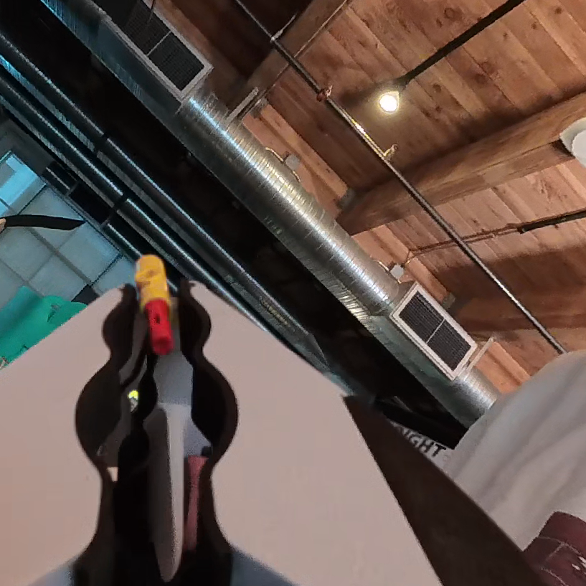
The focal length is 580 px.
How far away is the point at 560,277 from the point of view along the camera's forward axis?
434.8cm

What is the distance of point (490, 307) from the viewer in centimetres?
485.8

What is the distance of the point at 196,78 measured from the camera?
3.733 metres

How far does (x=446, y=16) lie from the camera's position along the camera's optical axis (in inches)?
130.96

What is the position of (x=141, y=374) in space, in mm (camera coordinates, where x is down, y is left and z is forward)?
(25, 46, 163)

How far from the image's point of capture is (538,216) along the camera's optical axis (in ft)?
13.173

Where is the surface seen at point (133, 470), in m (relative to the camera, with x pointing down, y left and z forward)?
(0.063, 0.056, 0.188)

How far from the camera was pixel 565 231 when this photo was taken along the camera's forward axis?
13.149ft

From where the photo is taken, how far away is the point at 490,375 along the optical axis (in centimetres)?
513.3

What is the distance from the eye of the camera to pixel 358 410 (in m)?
0.096

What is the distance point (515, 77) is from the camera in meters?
3.405

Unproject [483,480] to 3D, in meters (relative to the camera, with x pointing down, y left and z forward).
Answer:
(0.116, -0.107, 0.371)
